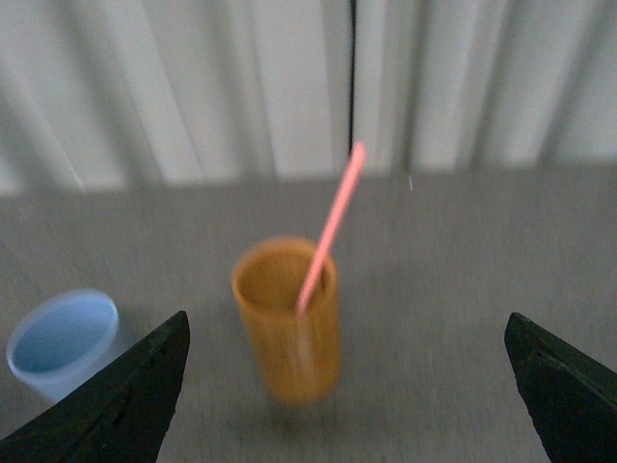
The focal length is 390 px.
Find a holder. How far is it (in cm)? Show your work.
Location: (290, 338)
Edges: (248, 335), (337, 305)
Size in pixels = √((337 − 248)² + (335 − 305)²) = 94 px
Actual size ≈ 7.1 cm
Distance from the camera = focal length × actual size ÷ size in pixels = 390 × 7.1 ÷ 94 = 29.5 cm
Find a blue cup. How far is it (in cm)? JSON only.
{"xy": [63, 341], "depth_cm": 33.2}
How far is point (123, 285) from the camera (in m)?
0.44
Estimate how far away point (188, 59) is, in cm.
52.6
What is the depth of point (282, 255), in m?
0.31
